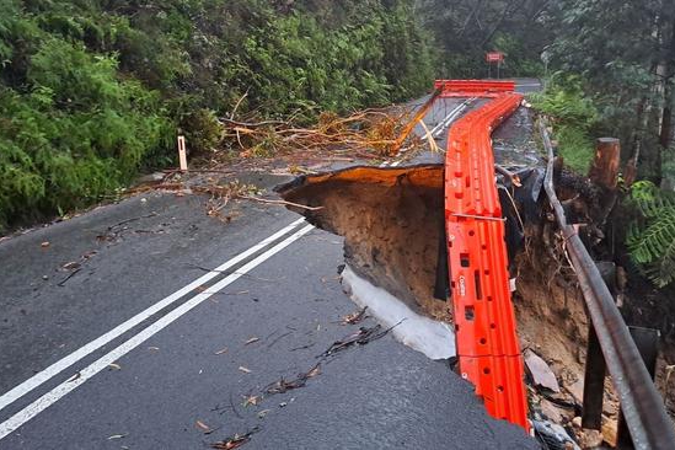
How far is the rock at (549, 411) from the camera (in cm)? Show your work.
Edge pixels: (539, 403), (563, 420)
Real size ≈ 26.4 cm
Size in the image = sqrt((563 - 539)^2 + (420 - 403)^2) = 29 px
Focal length ≈ 570 px
Depth = focal length * real size / size in the image = 570 * 26.4 / 29 = 518.9 cm
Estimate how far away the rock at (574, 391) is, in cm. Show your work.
Edge pixels: (579, 377), (579, 404)
Real size ≈ 31.5 cm
Size in the image = 404 - 377 = 27 px
Depth = focal length * real size / size in the image = 570 * 31.5 / 27 = 665.0 cm
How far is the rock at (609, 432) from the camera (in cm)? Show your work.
Edge pixels: (612, 418), (611, 446)
Real size ≈ 28.1 cm
Size in the image = sqrt((612 - 611)^2 + (446 - 418)^2) = 28 px
Depth = focal length * real size / size in the image = 570 * 28.1 / 28 = 572.0 cm
